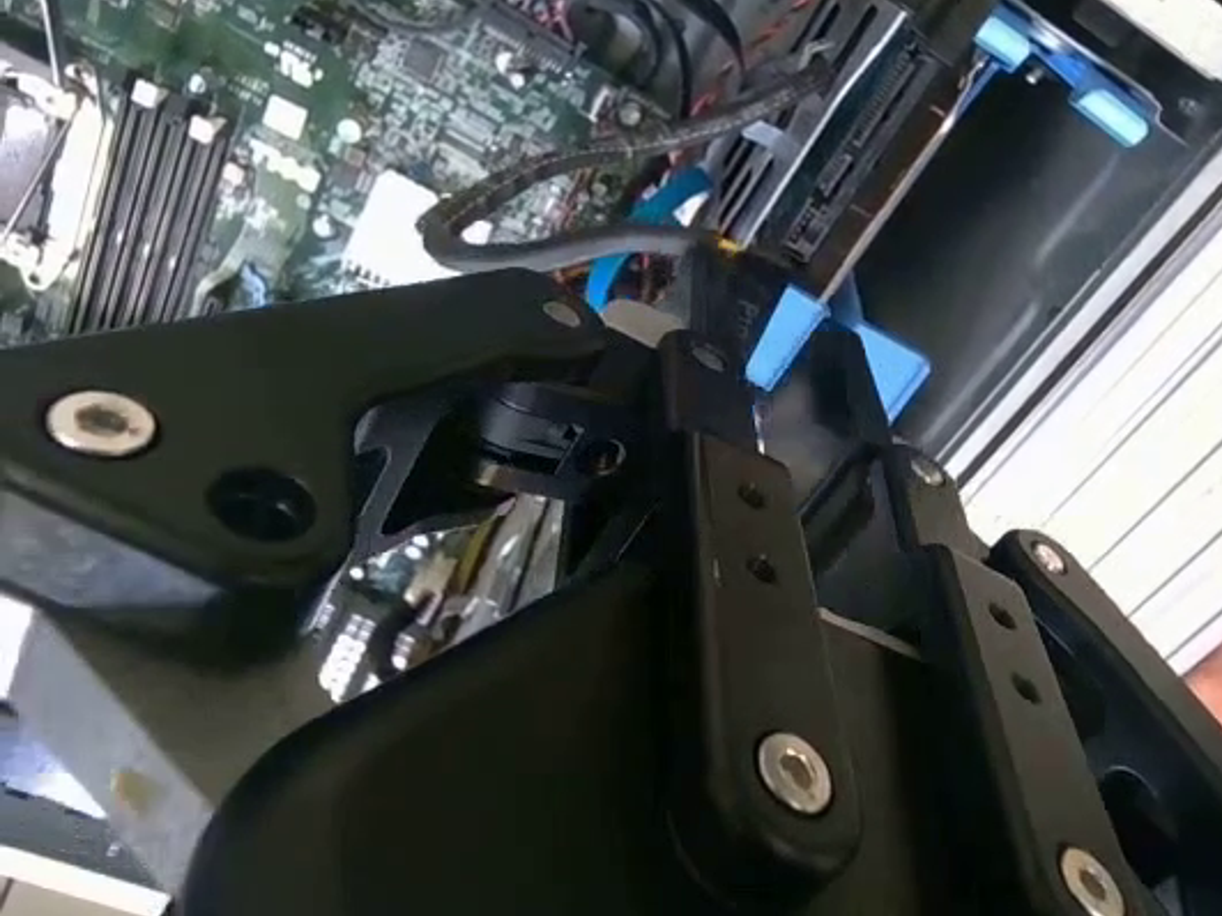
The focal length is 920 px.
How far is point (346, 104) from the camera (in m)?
0.328
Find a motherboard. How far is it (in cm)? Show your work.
Pixel: (288, 104)
Edges: (95, 78), (608, 78)
Size in pixels = 608 - 95 = 513 px
Actual size ≈ 18.6 cm
Depth = focal length · actual size / size in pixels = 920 · 18.6 / 513 = 33.4 cm
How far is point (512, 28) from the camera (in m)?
0.311
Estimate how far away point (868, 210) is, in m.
0.207
